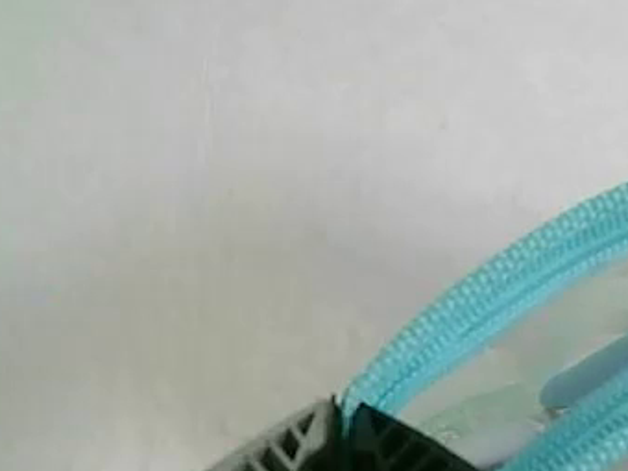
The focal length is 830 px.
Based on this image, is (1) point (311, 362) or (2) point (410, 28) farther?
(2) point (410, 28)

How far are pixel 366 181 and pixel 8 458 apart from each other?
0.178 meters

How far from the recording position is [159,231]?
359 millimetres

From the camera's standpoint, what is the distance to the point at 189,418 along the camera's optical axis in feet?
1.073

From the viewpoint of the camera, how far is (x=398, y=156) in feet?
1.183

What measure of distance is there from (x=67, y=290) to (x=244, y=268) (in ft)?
0.239

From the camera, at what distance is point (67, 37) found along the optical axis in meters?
0.399

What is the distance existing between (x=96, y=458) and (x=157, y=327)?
0.054 m

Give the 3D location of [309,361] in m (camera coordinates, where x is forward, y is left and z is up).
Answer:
(0.331, 0.002, -0.050)

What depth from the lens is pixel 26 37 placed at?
402 mm

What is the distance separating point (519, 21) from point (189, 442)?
235 millimetres

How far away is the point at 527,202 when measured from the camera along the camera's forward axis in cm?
34.7

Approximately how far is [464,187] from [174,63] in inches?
5.69

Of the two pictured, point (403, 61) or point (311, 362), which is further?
point (403, 61)

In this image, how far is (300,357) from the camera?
1.088 ft

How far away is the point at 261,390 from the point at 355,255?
0.067 metres

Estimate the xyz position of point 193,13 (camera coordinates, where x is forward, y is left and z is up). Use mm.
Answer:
(398, 56, 103)

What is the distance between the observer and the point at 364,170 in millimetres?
360

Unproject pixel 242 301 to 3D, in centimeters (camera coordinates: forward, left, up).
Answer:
(34.3, 2.9, -2.7)

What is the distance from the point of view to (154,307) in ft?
1.135
